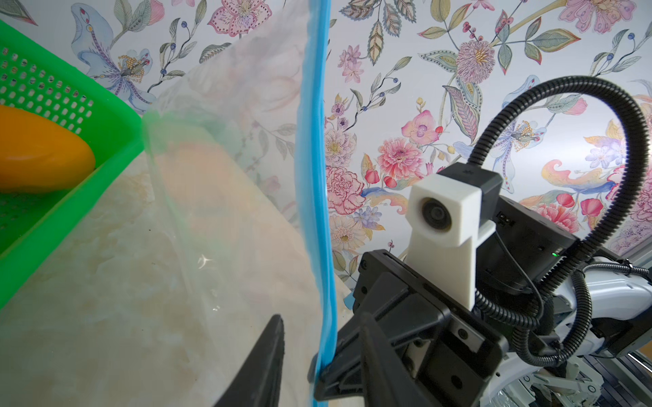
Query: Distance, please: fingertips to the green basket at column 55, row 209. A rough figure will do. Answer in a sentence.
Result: It's 194 mm.
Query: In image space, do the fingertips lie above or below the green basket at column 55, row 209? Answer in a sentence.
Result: In the camera image, the fingertips are below the green basket at column 55, row 209.
